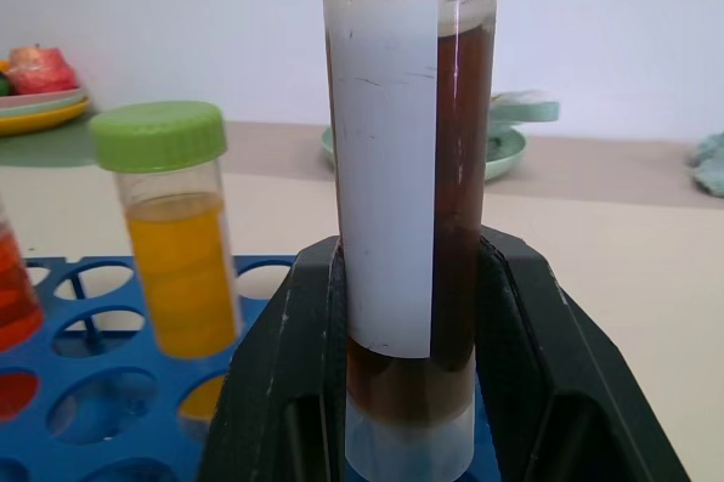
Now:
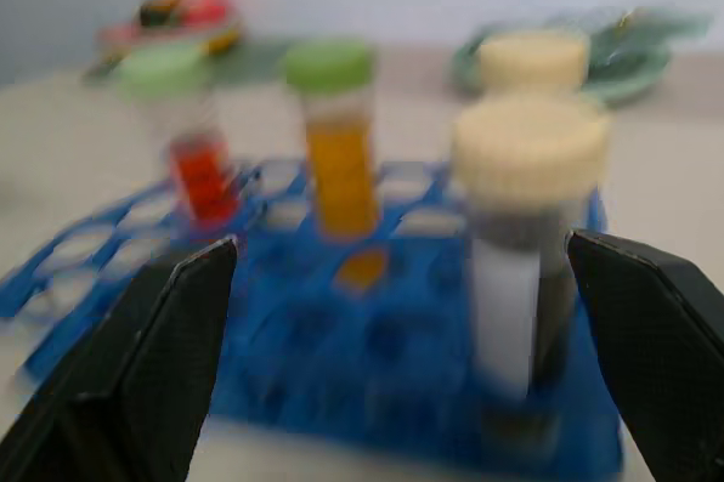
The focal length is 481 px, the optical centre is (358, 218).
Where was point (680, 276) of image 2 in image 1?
on the gripper
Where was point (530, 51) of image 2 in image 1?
hidden
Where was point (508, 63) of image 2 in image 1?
hidden
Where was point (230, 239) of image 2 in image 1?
on the gripper
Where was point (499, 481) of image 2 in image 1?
out of view
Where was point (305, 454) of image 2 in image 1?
out of view
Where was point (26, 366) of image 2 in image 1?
out of view
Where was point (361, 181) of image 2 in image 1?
[216, 279]
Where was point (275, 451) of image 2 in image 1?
out of view
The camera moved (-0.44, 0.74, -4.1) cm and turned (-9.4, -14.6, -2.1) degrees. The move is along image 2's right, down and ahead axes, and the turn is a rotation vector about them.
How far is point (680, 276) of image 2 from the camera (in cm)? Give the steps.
Same point in image 1: it moves with the camera, so can't triangulate
Depth by eye ≈ 7.0 cm
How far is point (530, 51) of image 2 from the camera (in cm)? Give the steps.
Same point in image 1: hidden, so can't triangulate
Depth by eye ≈ 14.1 cm
